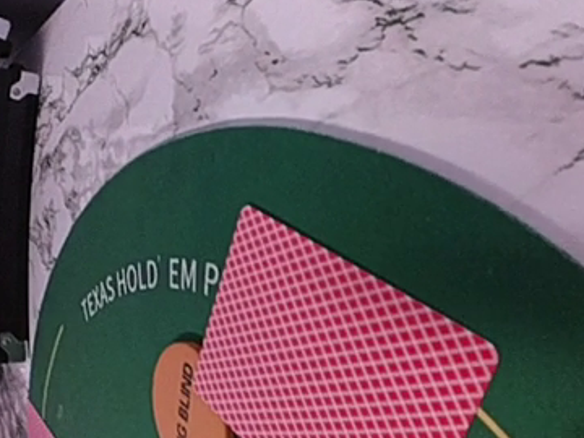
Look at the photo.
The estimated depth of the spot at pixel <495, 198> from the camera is 10.6 centimeters.
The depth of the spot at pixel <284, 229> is 15.0 centimeters.
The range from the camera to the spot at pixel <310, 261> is 14.1 centimeters.
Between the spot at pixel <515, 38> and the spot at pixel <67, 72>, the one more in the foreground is the spot at pixel <515, 38>.
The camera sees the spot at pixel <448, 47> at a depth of 11.8 centimeters.
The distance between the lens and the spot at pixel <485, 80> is 11.0 centimeters.
